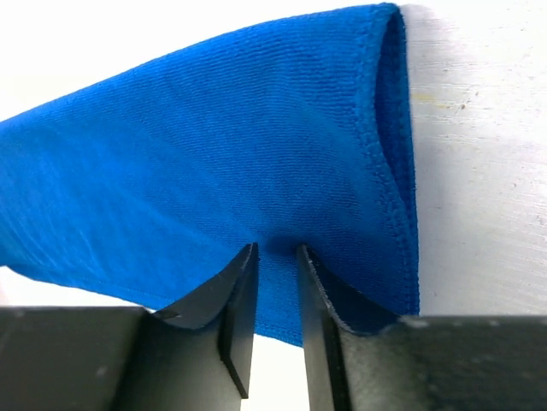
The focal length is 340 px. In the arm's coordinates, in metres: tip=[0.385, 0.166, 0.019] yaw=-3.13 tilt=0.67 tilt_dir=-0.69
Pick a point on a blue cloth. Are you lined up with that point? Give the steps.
Blue cloth: at (265, 134)
Where the gripper would land, going straight down: (277, 251)
Error right in the image ≈ -0.002 m
Error up in the image ≈ 0.052 m
Image right, in the arm's axes = (cos(yaw), sin(yaw)) = (cos(-3.13), sin(-3.13)) = (-1.000, -0.012)
Image up, in the arm's axes = (-sin(yaw), cos(yaw)) = (0.012, -1.000)
Move = error right × image right + error up × image up = -0.002 × (-1.000, -0.012) + 0.052 × (0.012, -1.000) = (0.003, -0.052) m
Goal = tip + move = (0.385, 0.166) + (0.003, -0.052) = (0.388, 0.114) m
Distance to move = √(0.003² + (-0.052)²) = 0.052 m
Lined up (within 0.02 m)? 0.052 ≥ 0.02, so no
